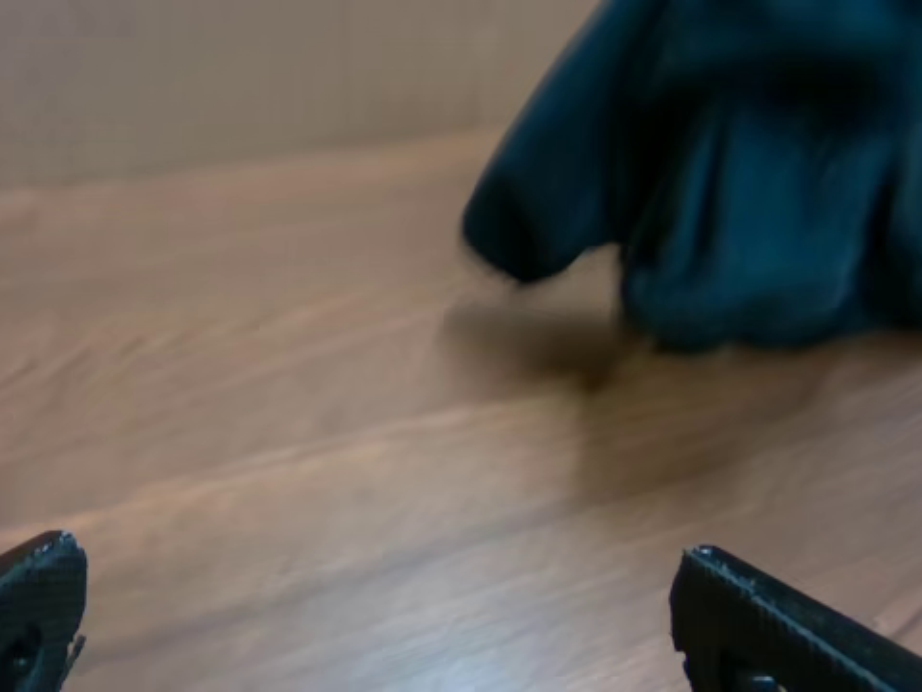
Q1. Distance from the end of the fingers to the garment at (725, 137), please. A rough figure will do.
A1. 27 centimeters, roughly.

